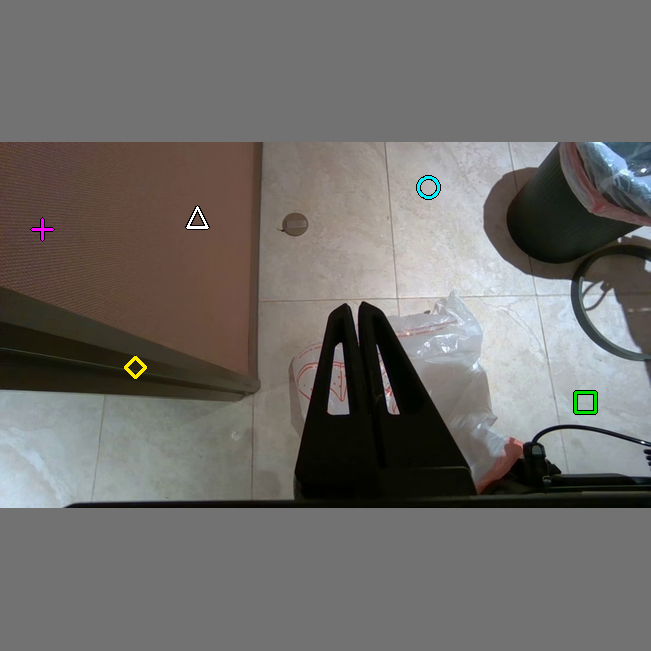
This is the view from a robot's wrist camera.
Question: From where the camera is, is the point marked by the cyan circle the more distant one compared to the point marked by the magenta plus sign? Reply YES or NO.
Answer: YES.

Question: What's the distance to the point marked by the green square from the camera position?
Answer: ~25.7 in.

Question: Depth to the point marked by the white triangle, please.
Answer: ~15.3 in.

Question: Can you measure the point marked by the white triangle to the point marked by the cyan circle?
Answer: ~23.2 in.

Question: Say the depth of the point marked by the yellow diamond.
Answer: ~10.1 in.

